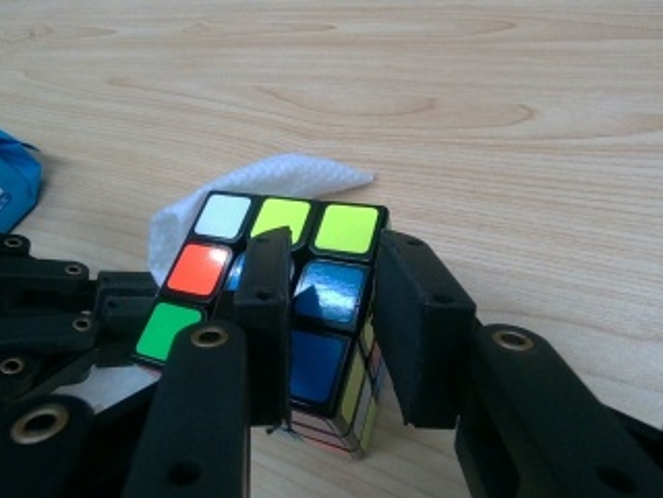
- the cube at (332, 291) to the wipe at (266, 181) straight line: 9.3 cm
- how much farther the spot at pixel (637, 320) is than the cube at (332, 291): 5.7 cm
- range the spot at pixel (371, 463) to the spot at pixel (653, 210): 13.2 cm
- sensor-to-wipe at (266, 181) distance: 17.5 cm
